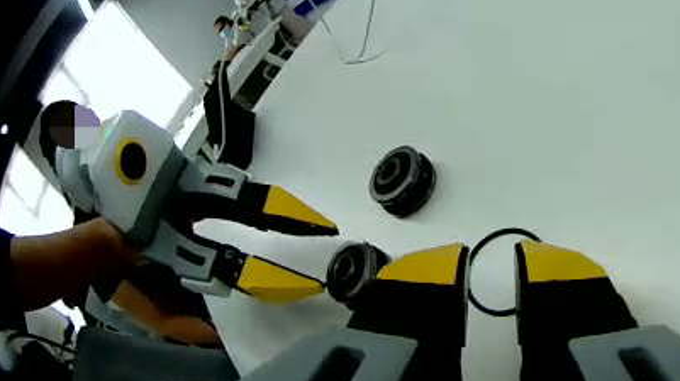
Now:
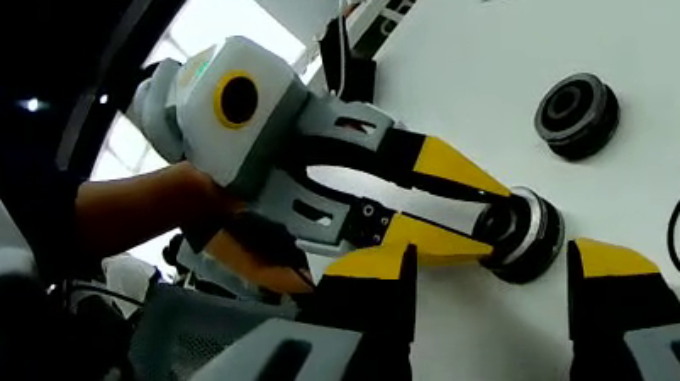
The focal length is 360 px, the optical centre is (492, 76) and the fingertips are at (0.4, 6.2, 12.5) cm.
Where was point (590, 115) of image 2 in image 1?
[408, 181]
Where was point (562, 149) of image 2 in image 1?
[389, 208]
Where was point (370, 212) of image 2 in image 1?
[230, 255]
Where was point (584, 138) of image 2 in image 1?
[404, 199]
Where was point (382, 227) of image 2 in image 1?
[239, 267]
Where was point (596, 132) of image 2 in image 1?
[414, 194]
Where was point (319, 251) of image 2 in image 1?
[200, 288]
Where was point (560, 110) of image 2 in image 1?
[386, 178]
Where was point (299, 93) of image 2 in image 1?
[177, 158]
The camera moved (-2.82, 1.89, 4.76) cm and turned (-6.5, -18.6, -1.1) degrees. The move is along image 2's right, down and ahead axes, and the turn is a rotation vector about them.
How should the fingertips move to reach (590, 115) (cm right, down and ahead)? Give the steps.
Match in image 1: (408, 181)
Lens distortion: too large to triangulate
Depth: about 15.8 cm
Right of the camera: about 4.5 cm
Down from the camera: about 1.8 cm
Offset = (right, down, depth) - fingertips = (4.5, 1.8, 15.8) - (0.4, 6.2, 12.5) = (4.1, -4.4, 3.3) cm
Between the fingers? no
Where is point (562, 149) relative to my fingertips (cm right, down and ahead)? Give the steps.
Match in image 1: (389, 208)
Lens distortion: too large to triangulate
Depth: about 17.1 cm
Right of the camera: about 3.4 cm
Down from the camera: about 3.6 cm
Offset = (right, down, depth) - fingertips = (3.4, 3.6, 17.1) - (0.4, 6.2, 12.5) = (3.0, -2.6, 4.6) cm
Between the fingers? no
